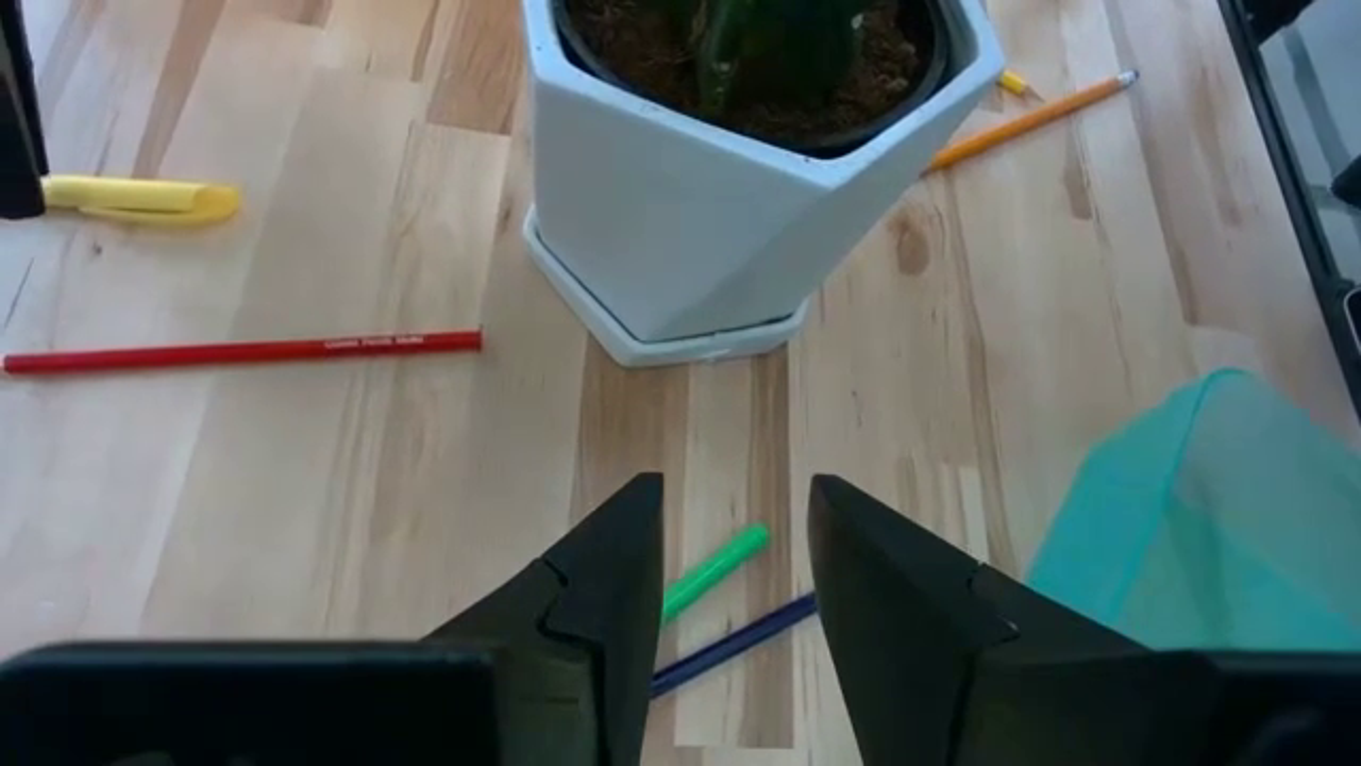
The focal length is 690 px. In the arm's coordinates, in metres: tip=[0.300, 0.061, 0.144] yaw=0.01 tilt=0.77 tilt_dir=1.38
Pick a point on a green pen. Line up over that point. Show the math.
Green pen: pixel (707, 575)
Going straight down, the gripper lands at: (637, 606)
Gap right in the picture ≈ 0.025 m
Gap up in the picture ≈ 0.011 m
Picture right, in the arm's axes = (cos(yaw), sin(yaw)) = (cos(0.01), sin(0.01)) = (1.000, 0.010)
Picture up, in the arm's axes = (-sin(yaw), cos(yaw)) = (-0.010, 1.000)
Move = gap right × picture right + gap up × picture up = 0.025 × (1.000, 0.010) + 0.011 × (-0.010, 1.000) = (0.025, 0.011) m
Goal = tip + move = (0.300, 0.061) + (0.025, 0.011) = (0.325, 0.072) m
Distance to move = √(0.025² + 0.011²) = 0.027 m
Lined up already (within 0.02 m)? 0.027 ≥ 0.02, so no
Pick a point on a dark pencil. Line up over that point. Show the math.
Dark pencil: pixel (687, 669)
Going straight down, the gripper lands at: (637, 606)
Gap right in the picture ≈ 0.019 m
Gap up in the picture ≈ -0.022 m
Picture right, in the arm's axes = (cos(yaw), sin(yaw)) = (cos(0.01), sin(0.01)) = (1.000, 0.010)
Picture up, in the arm's axes = (-sin(yaw), cos(yaw)) = (-0.010, 1.000)
Move = gap right × picture right + gap up × picture up = 0.019 × (1.000, 0.010) + (-0.022) × (-0.010, 1.000) = (0.019, -0.022) m
Goal = tip + move = (0.300, 0.061) + (0.019, -0.022) = (0.319, 0.039) m
Distance to move = √(0.019² + (-0.022)²) = 0.029 m
Lined up already (within 0.02 m)? 0.029 ≥ 0.02, so no
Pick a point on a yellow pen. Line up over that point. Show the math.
Yellow pen: pixel (158, 203)
Going straight down, the gripper lands at: (637, 606)
Gap right in the picture ≈ -0.192 m
Gap up in the picture ≈ 0.145 m
Picture right, in the arm's axes = (cos(yaw), sin(yaw)) = (cos(0.01), sin(0.01)) = (1.000, 0.010)
Picture up, in the arm's axes = (-sin(yaw), cos(yaw)) = (-0.010, 1.000)
Move = gap right × picture right + gap up × picture up = -0.192 × (1.000, 0.010) + 0.145 × (-0.010, 1.000) = (-0.193, 0.143) m
Goal = tip + move = (0.300, 0.061) + (-0.193, 0.143) = (0.107, 0.204) m
Distance to move = √((-0.193)² + 0.143²) = 0.240 m
Lined up already (within 0.02 m)? 0.240 ≥ 0.02, so no
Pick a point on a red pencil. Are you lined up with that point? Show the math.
Red pencil: pixel (64, 362)
Going straight down, the gripper lands at: (637, 606)
Gap right in the picture ≈ -0.206 m
Gap up in the picture ≈ 0.078 m
Picture right, in the arm's axes = (cos(yaw), sin(yaw)) = (cos(0.01), sin(0.01)) = (1.000, 0.010)
Picture up, in the arm's axes = (-sin(yaw), cos(yaw)) = (-0.010, 1.000)
Move = gap right × picture right + gap up × picture up = -0.206 × (1.000, 0.010) + 0.078 × (-0.010, 1.000) = (-0.207, 0.076) m
Goal = tip + move = (0.300, 0.061) + (-0.207, 0.076) = (0.093, 0.137) m
Distance to move = √((-0.207)² + 0.076²) = 0.221 m
Lined up (within 0.02 m)? 0.221 ≥ 0.02, so no
